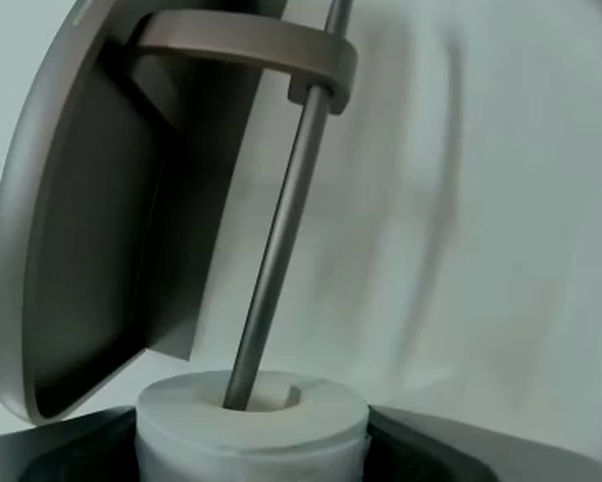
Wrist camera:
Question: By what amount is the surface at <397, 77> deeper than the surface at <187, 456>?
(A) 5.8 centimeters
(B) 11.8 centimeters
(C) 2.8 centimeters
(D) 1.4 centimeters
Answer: B

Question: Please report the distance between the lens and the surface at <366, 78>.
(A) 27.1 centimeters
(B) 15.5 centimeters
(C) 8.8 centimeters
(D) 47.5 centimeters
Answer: B

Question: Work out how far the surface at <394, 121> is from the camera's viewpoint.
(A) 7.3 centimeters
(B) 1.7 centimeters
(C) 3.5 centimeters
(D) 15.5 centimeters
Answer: D

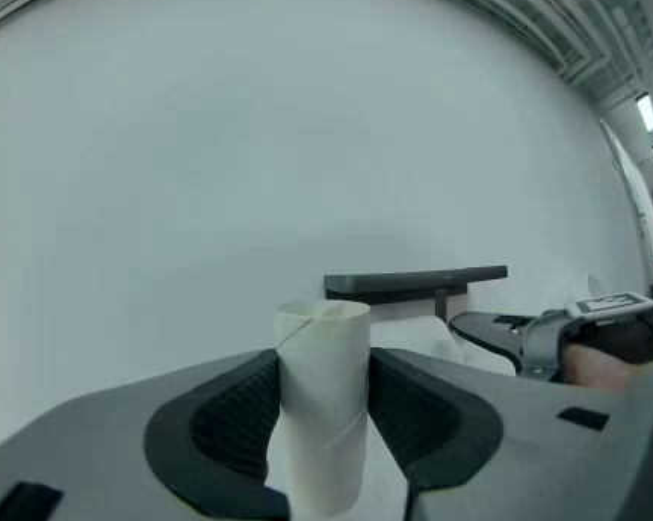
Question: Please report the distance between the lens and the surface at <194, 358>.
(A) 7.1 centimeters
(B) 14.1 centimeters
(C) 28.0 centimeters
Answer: C

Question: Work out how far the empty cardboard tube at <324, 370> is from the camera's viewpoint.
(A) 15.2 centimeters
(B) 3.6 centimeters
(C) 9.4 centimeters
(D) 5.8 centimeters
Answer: C

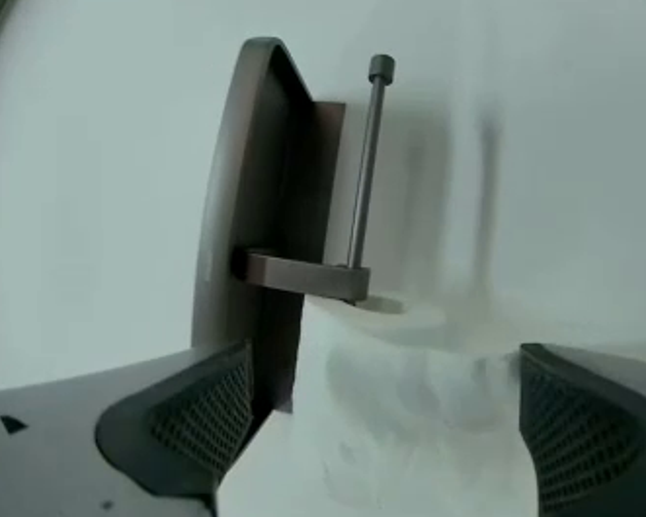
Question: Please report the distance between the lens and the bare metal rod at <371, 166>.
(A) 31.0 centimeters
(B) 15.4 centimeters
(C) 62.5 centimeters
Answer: B

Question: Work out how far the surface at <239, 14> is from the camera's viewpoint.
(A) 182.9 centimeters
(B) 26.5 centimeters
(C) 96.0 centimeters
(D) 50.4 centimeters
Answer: B

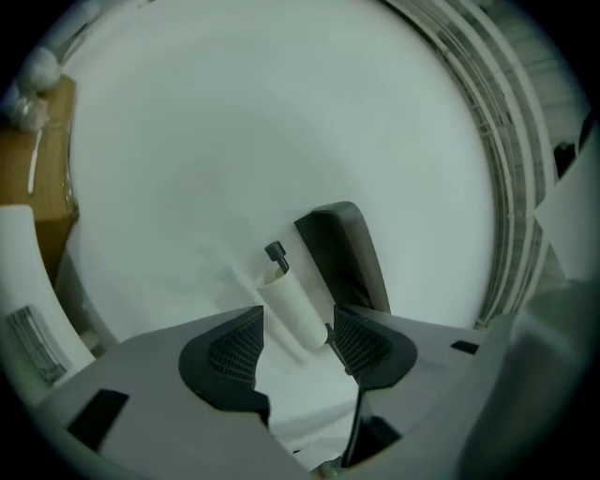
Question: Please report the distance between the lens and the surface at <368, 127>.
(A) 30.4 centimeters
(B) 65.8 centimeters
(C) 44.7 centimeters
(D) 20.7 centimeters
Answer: D

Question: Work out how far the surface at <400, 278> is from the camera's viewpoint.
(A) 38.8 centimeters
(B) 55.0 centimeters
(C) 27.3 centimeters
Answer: C

